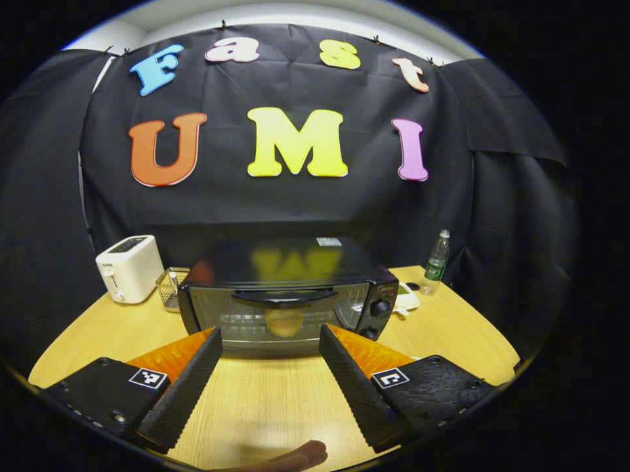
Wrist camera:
How far is the surface at <352, 211> to the closed oven @ <283, 292>? In inches, please.
21 in
Tell me the distance between the camera and the closed oven @ <283, 292>. In inches, please.
10 in
what depth is the surface at <94, 226> at
In inches, please.
19 in
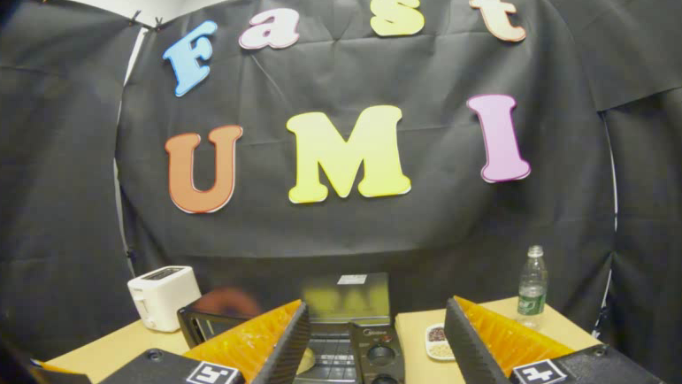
How far is the surface at <340, 52> to the surface at <466, 280>? In inches, please.
36 in
Tell me the distance between the camera and the surface at <526, 38>. In inches, please.
28 in
what depth is the surface at <483, 134> at
In inches, please.
29 in
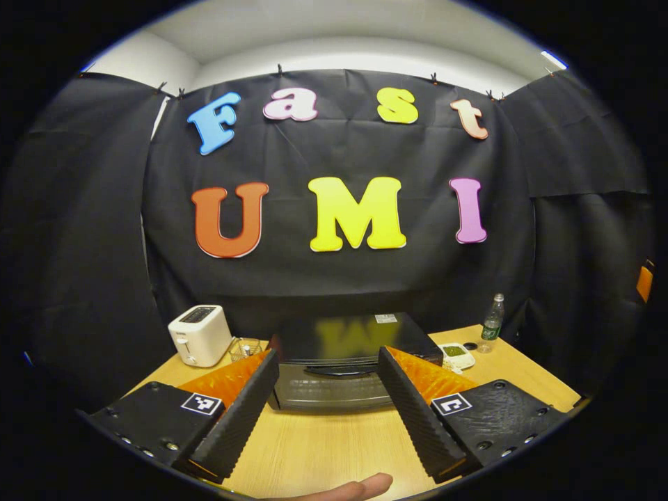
How far is the black electric oven @ <342, 348> to the surface at <416, 152>? In inches, please.
33 in
Tell me the distance between the camera and the surface at <416, 152>. In inches, please.
30 in
what depth is the white toaster @ <200, 335> at
In inches, please.
19 in
